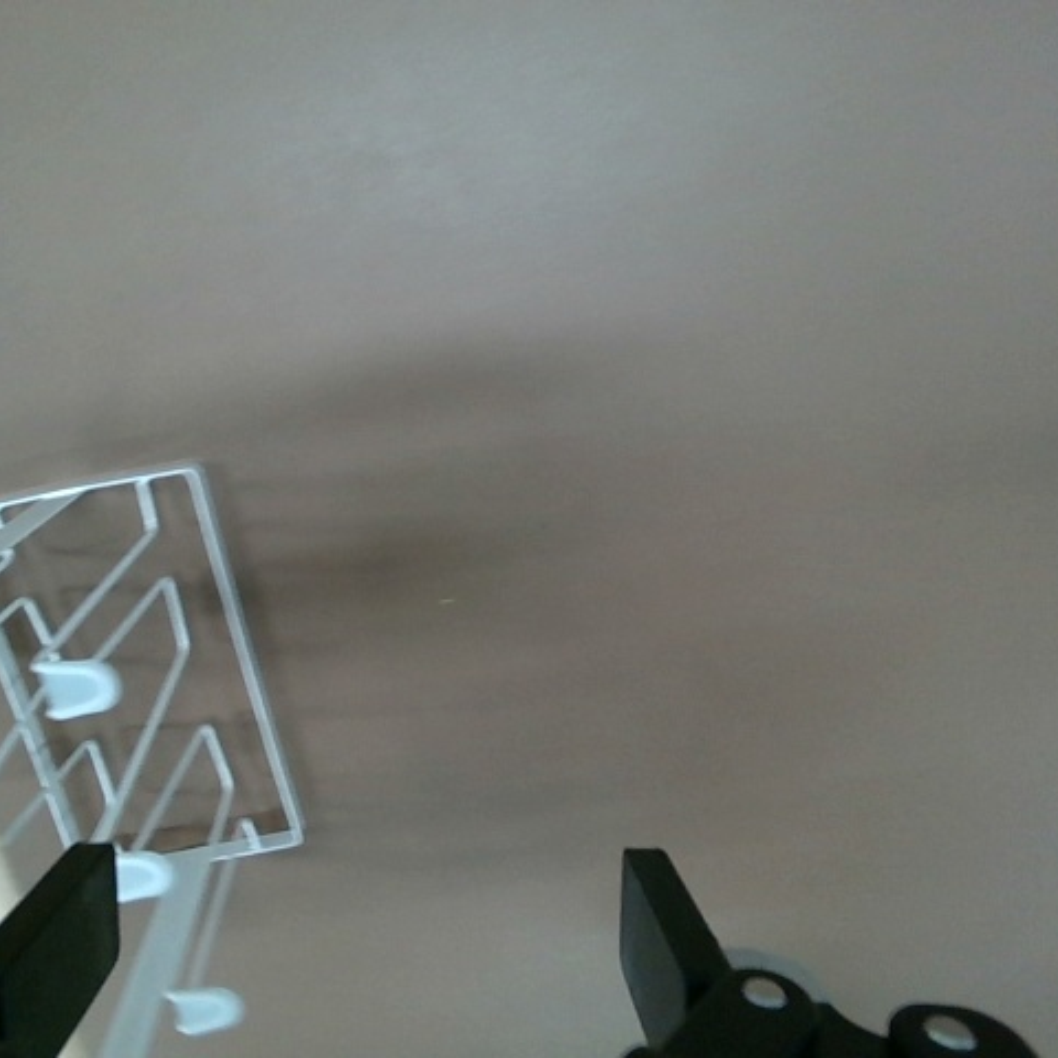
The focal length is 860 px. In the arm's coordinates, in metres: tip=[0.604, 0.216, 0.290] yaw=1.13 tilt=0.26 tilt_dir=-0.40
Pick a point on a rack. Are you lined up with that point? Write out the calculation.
Rack: pixel (234, 640)
Going straight down, the gripper lands at: (399, 470)
Offset right in the image ~ -0.092 m
Offset up in the image ~ -0.090 m
Image right, in the arm's axes = (cos(yaw), sin(yaw)) = (cos(1.13), sin(1.13)) = (0.427, 0.904)
Image up, in the arm's axes = (-sin(yaw), cos(yaw)) = (-0.904, 0.427)
Move = offset right * image right + offset up * image up = -0.092 * (0.427, 0.904) + (-0.090) * (-0.904, 0.427) = (0.042, -0.122) m
New position = tip + move = (0.604, 0.216) + (0.042, -0.122) = (0.646, 0.094) m
Distance to move = sqrt(0.042**2 + (-0.122)**2) = 0.129 m
Lined up (within 0.02 m)? 0.129 >= 0.02, so no
